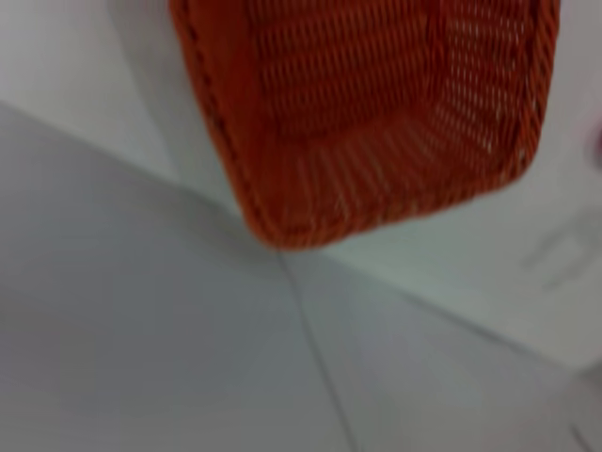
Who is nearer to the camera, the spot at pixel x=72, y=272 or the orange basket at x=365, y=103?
The spot at pixel x=72, y=272

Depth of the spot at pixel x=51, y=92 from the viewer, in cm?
38.0 centimeters

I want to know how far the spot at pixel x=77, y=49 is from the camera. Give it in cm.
36.7 centimeters

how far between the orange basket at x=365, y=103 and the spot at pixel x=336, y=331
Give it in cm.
17.8 centimeters

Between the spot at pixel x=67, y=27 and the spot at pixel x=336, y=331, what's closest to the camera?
The spot at pixel x=67, y=27

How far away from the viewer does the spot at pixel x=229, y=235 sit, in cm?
43.9 centimeters

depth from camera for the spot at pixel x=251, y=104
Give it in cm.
38.7 centimeters

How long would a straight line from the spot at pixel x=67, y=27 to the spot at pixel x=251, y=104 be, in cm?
12.3 centimeters

